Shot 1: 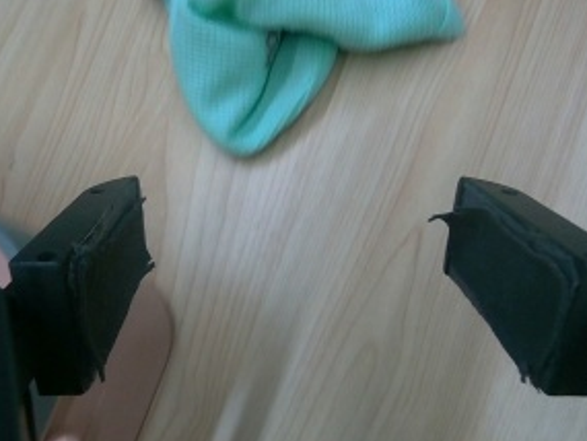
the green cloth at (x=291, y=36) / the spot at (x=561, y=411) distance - 180mm
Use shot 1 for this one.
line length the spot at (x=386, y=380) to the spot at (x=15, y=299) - 140mm
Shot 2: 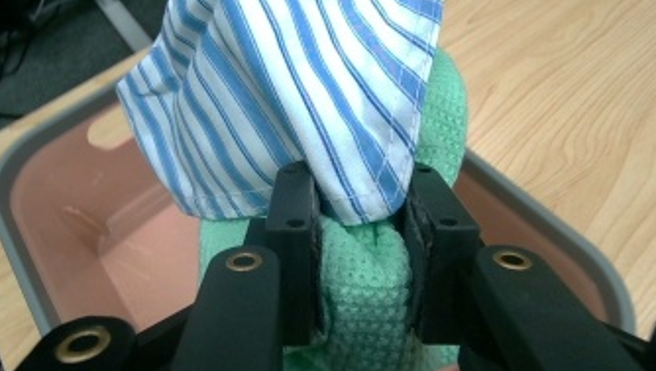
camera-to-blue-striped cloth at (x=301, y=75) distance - 103mm
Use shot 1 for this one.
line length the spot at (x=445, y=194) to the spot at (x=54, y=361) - 152mm
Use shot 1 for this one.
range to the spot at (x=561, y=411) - 157mm
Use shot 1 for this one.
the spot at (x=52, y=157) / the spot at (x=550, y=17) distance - 254mm
